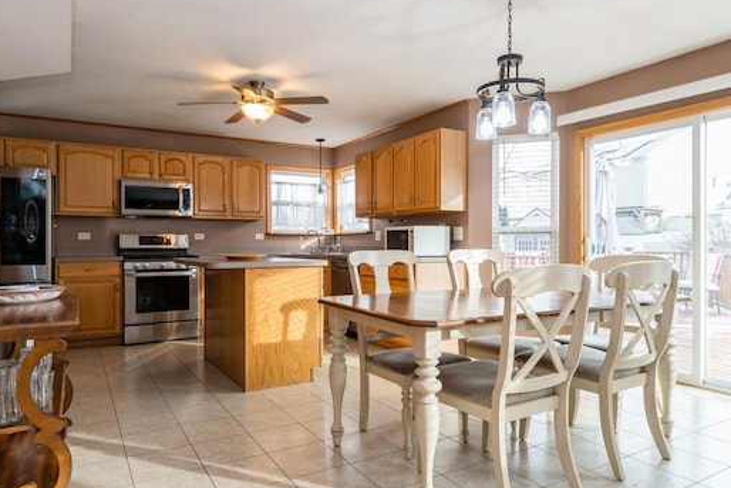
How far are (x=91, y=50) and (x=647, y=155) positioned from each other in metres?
4.32

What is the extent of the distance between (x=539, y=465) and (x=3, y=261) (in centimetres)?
448

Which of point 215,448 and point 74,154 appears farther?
point 74,154

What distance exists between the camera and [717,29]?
329cm

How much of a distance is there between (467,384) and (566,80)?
3.27 m

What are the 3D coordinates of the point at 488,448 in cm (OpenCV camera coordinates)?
(61, 103, 245)

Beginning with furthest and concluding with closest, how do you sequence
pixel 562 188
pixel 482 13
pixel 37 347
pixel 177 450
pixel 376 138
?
pixel 376 138 > pixel 562 188 > pixel 482 13 > pixel 177 450 > pixel 37 347

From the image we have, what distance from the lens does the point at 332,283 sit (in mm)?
5758

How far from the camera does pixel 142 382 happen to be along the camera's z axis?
3.68m

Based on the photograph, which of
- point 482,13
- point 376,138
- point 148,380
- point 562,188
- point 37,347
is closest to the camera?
point 37,347

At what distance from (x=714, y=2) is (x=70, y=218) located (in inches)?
234

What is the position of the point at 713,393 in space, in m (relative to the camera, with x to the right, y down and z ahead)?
(2.43, 1.05, 3.47)

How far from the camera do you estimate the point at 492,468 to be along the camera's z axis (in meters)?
2.27

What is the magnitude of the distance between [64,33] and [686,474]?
3.85 meters

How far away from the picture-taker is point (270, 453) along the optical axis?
2.42m

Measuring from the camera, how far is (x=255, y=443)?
2.54m

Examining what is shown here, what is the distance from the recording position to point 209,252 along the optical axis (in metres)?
6.17

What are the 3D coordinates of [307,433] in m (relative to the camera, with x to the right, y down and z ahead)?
(-0.32, 1.05, 2.69)

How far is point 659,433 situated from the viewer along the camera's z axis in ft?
7.62

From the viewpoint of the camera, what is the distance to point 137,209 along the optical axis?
533 cm

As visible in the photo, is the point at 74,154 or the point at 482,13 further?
the point at 74,154

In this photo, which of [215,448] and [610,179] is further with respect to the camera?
[610,179]

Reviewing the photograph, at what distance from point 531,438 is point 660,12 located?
104 inches
